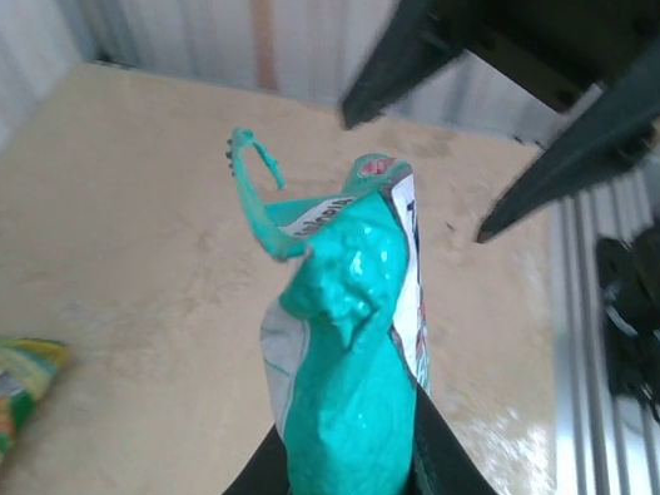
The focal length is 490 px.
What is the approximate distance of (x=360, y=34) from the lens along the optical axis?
26.47 inches

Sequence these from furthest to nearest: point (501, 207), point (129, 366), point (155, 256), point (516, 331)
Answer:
point (155, 256), point (516, 331), point (129, 366), point (501, 207)

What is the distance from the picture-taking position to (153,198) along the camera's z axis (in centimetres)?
60.1

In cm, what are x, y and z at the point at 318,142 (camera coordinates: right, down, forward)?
(-1.5, -14.3, 66.2)

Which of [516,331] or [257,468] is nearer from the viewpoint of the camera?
[257,468]

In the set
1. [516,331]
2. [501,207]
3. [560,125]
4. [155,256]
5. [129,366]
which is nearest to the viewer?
[501,207]

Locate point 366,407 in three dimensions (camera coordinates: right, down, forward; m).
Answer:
(0.005, 0.022, 0.066)

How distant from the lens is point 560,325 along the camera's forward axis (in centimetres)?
52.8

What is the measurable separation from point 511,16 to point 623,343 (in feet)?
1.490

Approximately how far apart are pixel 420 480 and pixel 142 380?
46.6 centimetres

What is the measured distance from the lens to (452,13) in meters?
0.162

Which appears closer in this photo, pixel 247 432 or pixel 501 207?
pixel 501 207

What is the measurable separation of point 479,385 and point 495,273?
0.448 ft

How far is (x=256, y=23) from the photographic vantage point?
2.281 feet

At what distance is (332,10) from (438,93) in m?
0.197

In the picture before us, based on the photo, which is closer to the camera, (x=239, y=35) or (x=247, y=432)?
(x=247, y=432)

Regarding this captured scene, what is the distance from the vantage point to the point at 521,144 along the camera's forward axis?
67.7 cm

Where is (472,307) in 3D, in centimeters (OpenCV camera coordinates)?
(15.8, 6.6, 53.4)

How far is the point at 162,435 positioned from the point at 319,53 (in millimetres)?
542

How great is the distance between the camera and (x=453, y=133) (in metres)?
0.683

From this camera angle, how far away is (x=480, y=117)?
73.9cm

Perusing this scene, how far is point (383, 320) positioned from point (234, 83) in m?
0.793

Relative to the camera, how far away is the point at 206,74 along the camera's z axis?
2.587 ft
